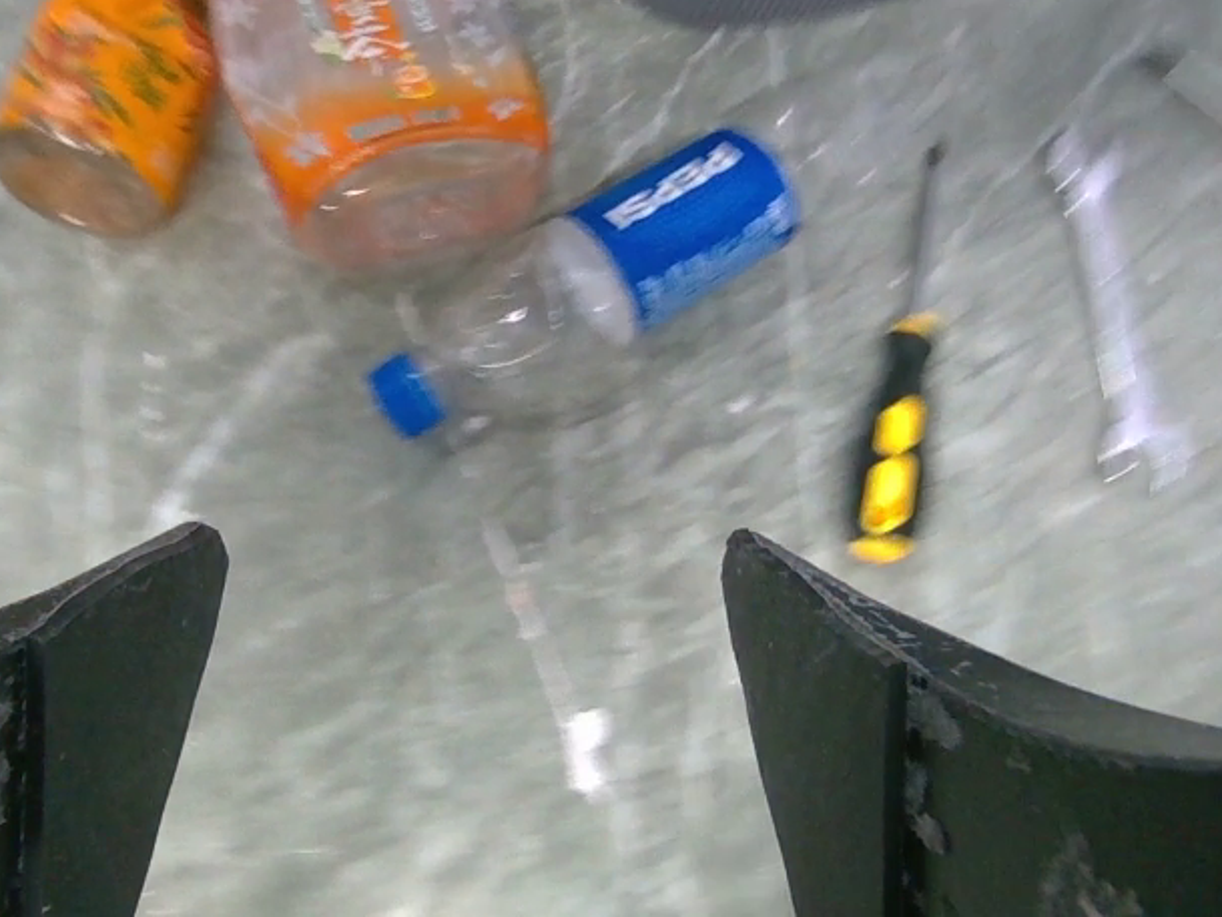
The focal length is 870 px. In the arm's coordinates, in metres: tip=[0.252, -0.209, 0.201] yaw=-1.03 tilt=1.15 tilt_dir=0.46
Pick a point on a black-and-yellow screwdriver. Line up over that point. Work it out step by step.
Black-and-yellow screwdriver: at (887, 484)
Where the gripper would land: (406, 612)
Offset right in the picture ≈ 0.181 m
Offset up in the picture ≈ 0.050 m
Picture right, in the arm's axes = (cos(yaw), sin(yaw)) = (cos(-1.03), sin(-1.03)) = (0.515, -0.857)
Picture up, in the arm's axes = (-sin(yaw), cos(yaw)) = (0.857, 0.515)
Move = offset right × picture right + offset up × picture up = 0.181 × (0.515, -0.857) + 0.050 × (0.857, 0.515) = (0.136, -0.129) m
New position = tip + move = (0.252, -0.209) + (0.136, -0.129) = (0.388, -0.338) m
Length of the move = √(0.136² + (-0.129)²) = 0.187 m
Lined up already (within 0.02 m)? 0.187 ≥ 0.02, so no
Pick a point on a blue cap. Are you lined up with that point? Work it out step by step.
Blue cap: at (410, 406)
Where the gripper would land: (406, 612)
Offset right in the picture ≈ -0.003 m
Offset up in the picture ≈ 0.072 m
Picture right, in the arm's axes = (cos(yaw), sin(yaw)) = (cos(-1.03), sin(-1.03)) = (0.515, -0.857)
Picture up, in the arm's axes = (-sin(yaw), cos(yaw)) = (0.857, 0.515)
Move = offset right × picture right + offset up × picture up = -0.003 × (0.515, -0.857) + 0.072 × (0.857, 0.515) = (0.060, 0.040) m
New position = tip + move = (0.252, -0.209) + (0.060, 0.040) = (0.312, -0.169) m
Length of the move = √(0.060² + 0.040²) = 0.072 m
Lined up (within 0.02 m)? 0.072 ≥ 0.02, so no
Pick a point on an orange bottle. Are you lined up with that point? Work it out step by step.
Orange bottle: at (97, 123)
Where the gripper would land: (406, 612)
Offset right in the picture ≈ -0.114 m
Offset up in the picture ≈ 0.157 m
Picture right, in the arm's axes = (cos(yaw), sin(yaw)) = (cos(-1.03), sin(-1.03)) = (0.515, -0.857)
Picture up, in the arm's axes = (-sin(yaw), cos(yaw)) = (0.857, 0.515)
Move = offset right × picture right + offset up × picture up = -0.114 × (0.515, -0.857) + 0.157 × (0.857, 0.515) = (0.076, 0.179) m
New position = tip + move = (0.252, -0.209) + (0.076, 0.179) = (0.328, -0.030) m
Length of the move = √(0.076² + 0.179²) = 0.194 m
Lined up (within 0.02 m)? 0.194 ≥ 0.02, so no
